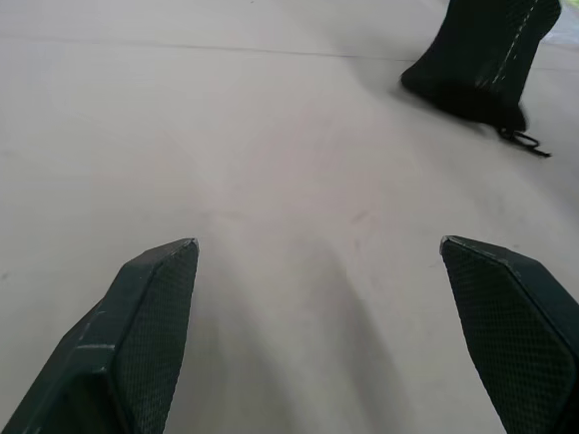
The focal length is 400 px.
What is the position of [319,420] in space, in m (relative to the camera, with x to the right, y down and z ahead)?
(0.009, 0.060, 0.115)

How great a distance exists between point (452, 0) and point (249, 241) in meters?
0.228

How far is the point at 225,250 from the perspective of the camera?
14.9 centimetres

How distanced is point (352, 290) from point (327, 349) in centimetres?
2.7

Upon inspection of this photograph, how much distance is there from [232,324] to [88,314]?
0.067 metres

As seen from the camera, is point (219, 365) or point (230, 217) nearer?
point (219, 365)

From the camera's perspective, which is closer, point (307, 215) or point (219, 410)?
point (219, 410)

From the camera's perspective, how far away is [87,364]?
5.5 centimetres

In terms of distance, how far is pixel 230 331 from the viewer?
0.416 feet

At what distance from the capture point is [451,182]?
0.219m

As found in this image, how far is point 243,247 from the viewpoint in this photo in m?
0.152

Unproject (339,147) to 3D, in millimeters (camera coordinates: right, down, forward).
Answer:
(27, -38, 214)

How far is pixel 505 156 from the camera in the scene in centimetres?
25.5

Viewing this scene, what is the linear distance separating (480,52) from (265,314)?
0.226 meters

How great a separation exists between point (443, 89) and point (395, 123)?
2.05 inches

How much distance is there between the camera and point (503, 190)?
22.7cm

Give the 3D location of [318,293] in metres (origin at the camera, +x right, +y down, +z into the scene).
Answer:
(0.011, 0.029, 0.146)

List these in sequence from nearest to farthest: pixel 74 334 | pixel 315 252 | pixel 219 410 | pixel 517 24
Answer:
1. pixel 74 334
2. pixel 219 410
3. pixel 315 252
4. pixel 517 24

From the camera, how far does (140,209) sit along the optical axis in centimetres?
15.1

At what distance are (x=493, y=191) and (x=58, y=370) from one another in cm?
22.8

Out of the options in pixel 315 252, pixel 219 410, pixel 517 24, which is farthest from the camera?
pixel 517 24

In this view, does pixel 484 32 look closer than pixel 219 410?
No

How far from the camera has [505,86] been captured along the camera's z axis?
0.257m
